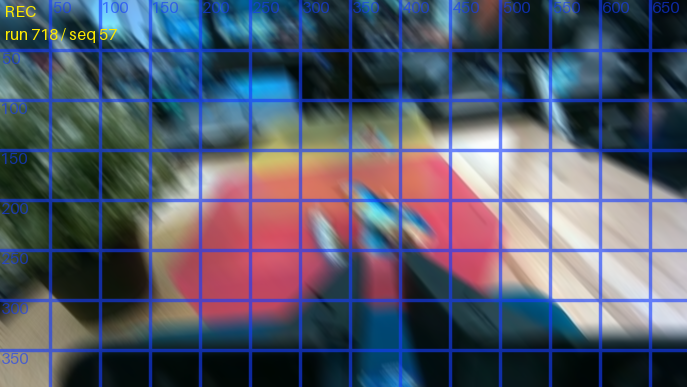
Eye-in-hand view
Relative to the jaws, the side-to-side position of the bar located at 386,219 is 2.5 centimetres to the right.
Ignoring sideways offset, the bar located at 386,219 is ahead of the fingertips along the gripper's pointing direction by 18.9 centimetres.
